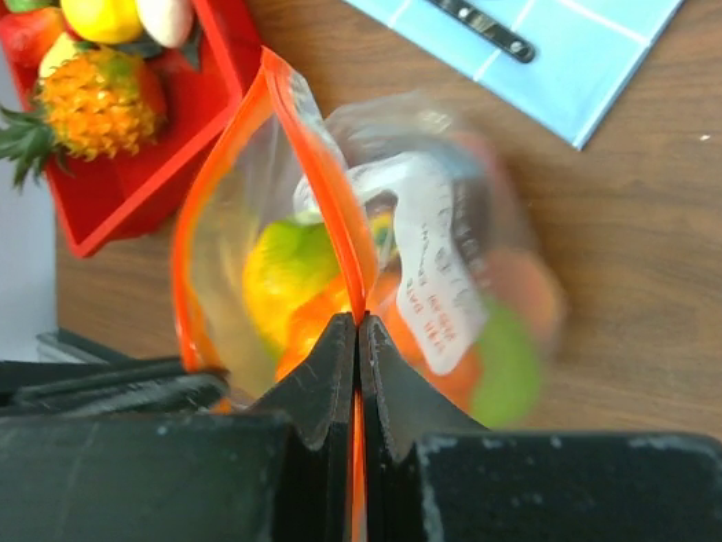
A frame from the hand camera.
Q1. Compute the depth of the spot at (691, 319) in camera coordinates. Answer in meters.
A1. 0.324

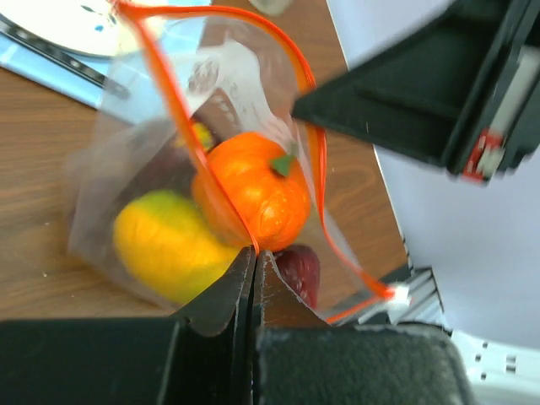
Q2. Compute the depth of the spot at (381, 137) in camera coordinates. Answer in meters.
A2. 0.157

